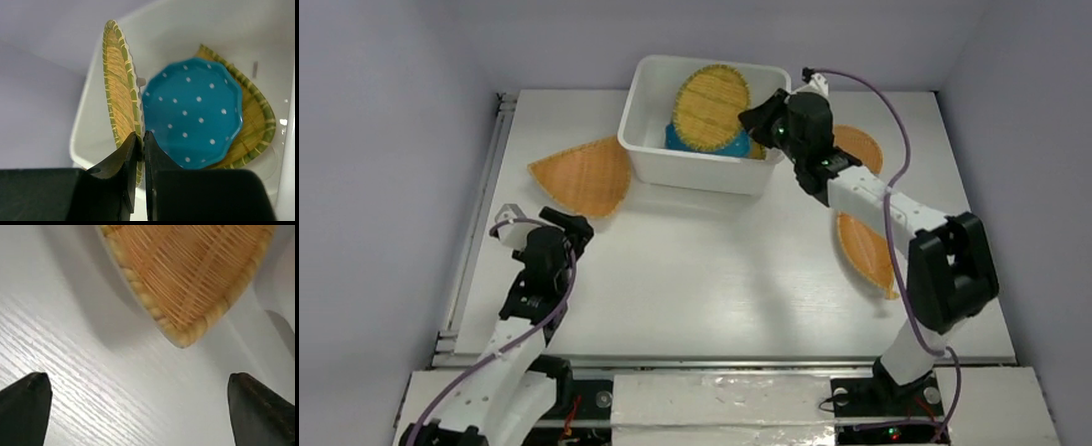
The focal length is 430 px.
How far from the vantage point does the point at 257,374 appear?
349 millimetres

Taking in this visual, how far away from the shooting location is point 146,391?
0.911ft

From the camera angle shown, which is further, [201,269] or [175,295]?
[201,269]

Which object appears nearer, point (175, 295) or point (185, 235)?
point (175, 295)

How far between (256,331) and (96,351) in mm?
153

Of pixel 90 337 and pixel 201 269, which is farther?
pixel 201 269

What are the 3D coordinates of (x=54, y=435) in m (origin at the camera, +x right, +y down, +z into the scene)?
(-0.051, 0.055, 0.237)

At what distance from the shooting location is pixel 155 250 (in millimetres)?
272

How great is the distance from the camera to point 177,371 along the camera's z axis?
0.296 m

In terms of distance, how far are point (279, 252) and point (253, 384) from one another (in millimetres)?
265

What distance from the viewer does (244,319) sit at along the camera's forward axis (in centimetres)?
34.5

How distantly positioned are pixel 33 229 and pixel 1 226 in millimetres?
18

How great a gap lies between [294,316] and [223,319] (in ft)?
0.203

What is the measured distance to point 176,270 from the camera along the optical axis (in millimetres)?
279

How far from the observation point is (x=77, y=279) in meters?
0.254

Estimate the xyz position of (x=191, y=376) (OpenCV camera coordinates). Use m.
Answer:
(0.032, 0.029, 0.304)

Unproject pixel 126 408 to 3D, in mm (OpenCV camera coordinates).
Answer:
(-13, 45, 267)

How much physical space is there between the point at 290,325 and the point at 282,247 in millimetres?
73

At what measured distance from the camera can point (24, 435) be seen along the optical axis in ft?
0.400

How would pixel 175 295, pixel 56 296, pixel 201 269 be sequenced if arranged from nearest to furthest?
1. pixel 56 296
2. pixel 175 295
3. pixel 201 269

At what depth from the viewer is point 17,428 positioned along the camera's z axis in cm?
11.5

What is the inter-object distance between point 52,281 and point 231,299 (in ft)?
0.402

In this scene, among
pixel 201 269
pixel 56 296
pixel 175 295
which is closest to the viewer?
pixel 56 296
